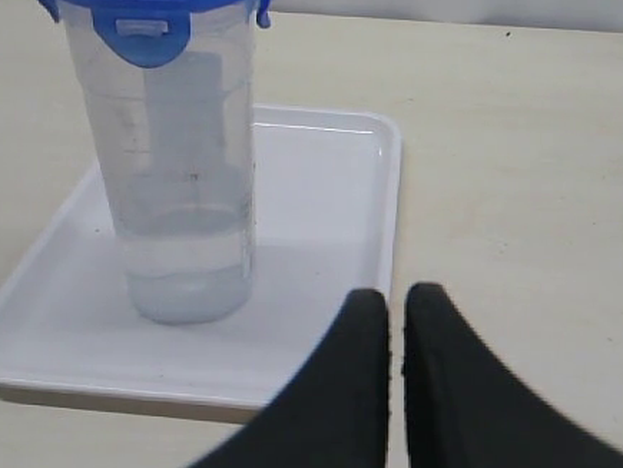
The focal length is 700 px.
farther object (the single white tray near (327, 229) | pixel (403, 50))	Pixel (403, 50)
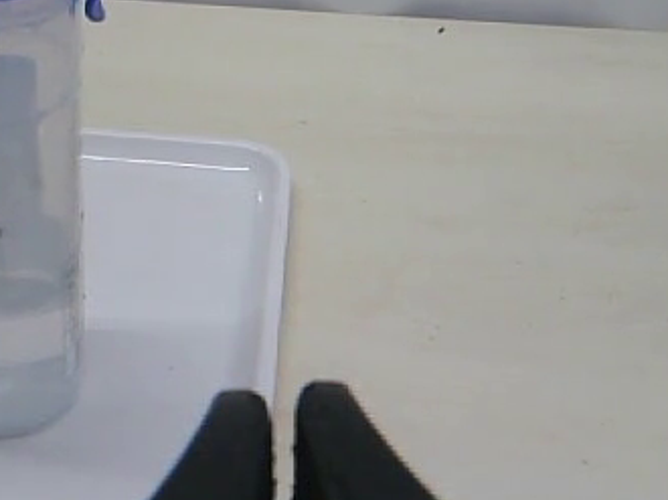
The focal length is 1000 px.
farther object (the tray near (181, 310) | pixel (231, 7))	Pixel (231, 7)
